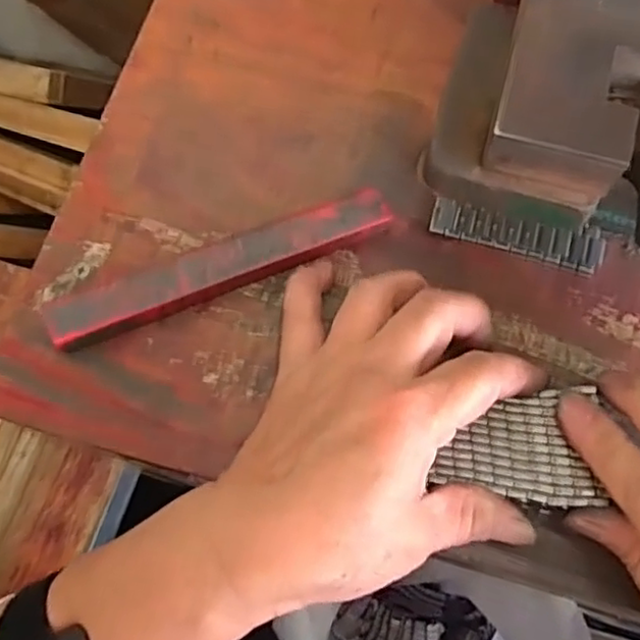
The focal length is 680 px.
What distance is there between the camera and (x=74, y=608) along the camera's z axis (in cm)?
22.4

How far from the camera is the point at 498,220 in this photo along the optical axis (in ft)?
0.992

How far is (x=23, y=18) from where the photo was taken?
3.135ft

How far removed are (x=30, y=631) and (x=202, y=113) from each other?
23.0 centimetres

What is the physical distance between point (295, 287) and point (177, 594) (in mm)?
125

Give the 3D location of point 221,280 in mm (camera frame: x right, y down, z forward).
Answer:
(-41, -16, 287)

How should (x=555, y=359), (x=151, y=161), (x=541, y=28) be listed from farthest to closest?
(x=151, y=161) > (x=555, y=359) > (x=541, y=28)

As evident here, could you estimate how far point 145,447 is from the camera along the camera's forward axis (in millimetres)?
283

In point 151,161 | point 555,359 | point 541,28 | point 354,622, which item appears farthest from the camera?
point 354,622

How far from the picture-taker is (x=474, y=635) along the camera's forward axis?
0.873m

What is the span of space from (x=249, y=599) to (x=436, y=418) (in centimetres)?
8.1

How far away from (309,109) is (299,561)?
0.692ft

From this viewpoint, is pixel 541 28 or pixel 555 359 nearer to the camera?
pixel 541 28

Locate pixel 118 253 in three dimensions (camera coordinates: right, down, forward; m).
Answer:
(-0.090, -0.030, 0.306)

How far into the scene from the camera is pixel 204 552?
0.709 ft

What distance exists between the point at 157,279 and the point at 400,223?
0.109 m

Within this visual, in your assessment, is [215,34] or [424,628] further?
[424,628]

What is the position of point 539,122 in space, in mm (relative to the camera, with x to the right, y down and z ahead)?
(66, -60, 206)

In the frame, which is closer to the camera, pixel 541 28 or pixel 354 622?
pixel 541 28

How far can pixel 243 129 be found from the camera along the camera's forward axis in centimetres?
32.5

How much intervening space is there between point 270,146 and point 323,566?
195 millimetres

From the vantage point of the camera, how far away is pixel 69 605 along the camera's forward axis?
0.225 m

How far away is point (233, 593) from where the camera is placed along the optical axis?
0.208 meters
